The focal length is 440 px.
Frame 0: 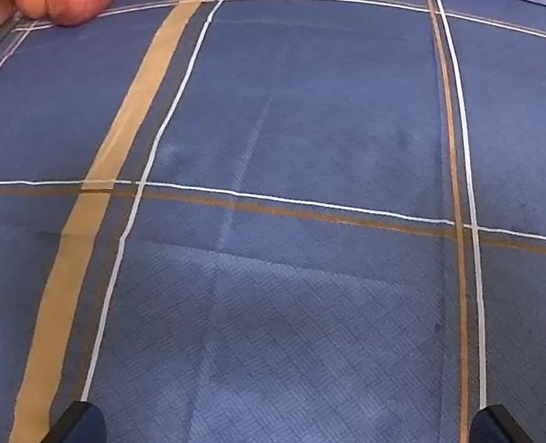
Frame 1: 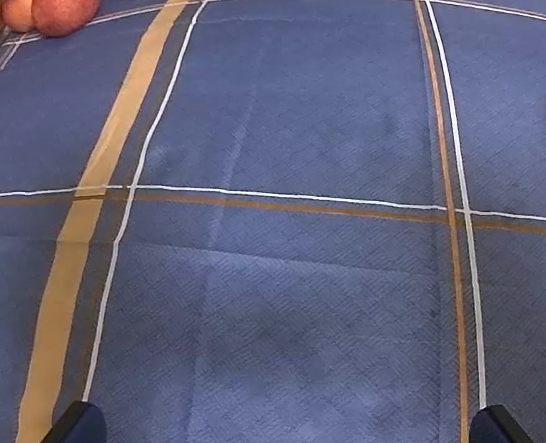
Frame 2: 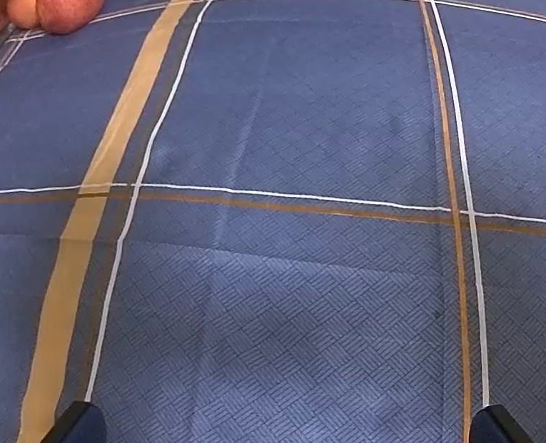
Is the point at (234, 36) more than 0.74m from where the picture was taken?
no
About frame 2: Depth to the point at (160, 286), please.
approximately 0.235m
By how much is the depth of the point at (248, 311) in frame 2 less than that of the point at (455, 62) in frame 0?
0.088m
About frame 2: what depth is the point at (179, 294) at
approximately 0.230m
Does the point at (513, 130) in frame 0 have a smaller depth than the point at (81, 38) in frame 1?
yes
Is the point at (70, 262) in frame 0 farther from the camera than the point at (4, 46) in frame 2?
no
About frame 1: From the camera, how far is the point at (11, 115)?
approximately 0.349m
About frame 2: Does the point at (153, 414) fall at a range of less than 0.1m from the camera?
no
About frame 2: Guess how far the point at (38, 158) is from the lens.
approximately 0.307m
